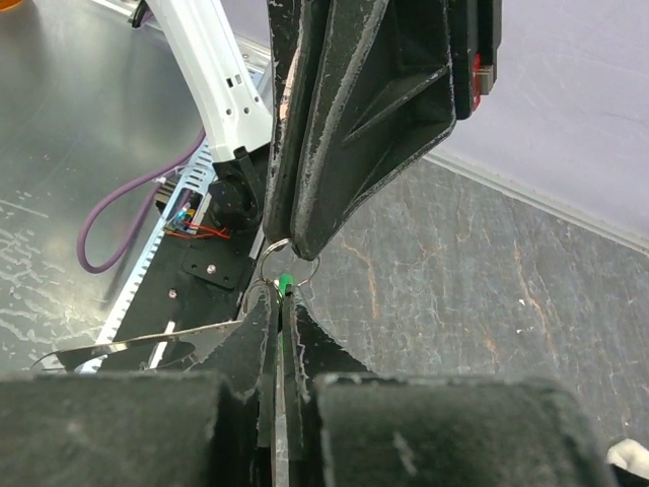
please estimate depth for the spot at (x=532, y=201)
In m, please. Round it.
The camera sees the spot at (x=532, y=201) at a depth of 0.77 metres.

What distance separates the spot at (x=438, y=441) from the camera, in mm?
From where the picture was taken, the spot at (x=438, y=441) is about 31 millimetres away.

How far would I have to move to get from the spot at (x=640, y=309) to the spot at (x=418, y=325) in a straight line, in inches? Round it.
The spot at (x=418, y=325) lies at a distance from the spot at (x=640, y=309) of about 16 inches.

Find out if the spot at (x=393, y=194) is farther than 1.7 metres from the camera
nope

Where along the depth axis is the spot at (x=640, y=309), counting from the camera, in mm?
The spot at (x=640, y=309) appears at a camera distance of 730 millimetres.

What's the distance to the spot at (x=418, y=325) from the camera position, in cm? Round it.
Relative to the camera, the spot at (x=418, y=325) sits at a depth of 58 centimetres.

